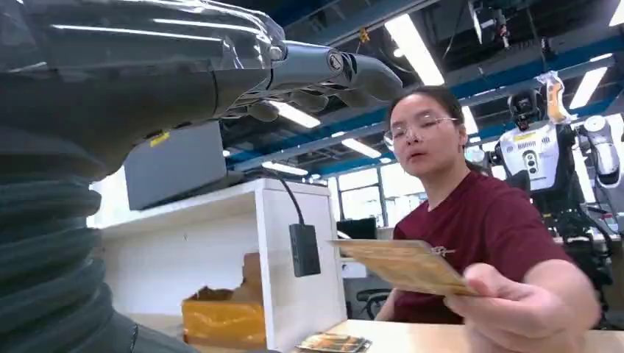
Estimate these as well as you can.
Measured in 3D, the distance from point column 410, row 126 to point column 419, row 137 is 1.2 in.
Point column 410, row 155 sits 27.5 in from the camera.
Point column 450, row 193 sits 27.5 in from the camera.
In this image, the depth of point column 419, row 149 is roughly 26.9 in.
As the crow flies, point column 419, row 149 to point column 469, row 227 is 7.5 in.
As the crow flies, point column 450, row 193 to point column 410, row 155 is 4.9 in.
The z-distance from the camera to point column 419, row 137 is 26.7 in.
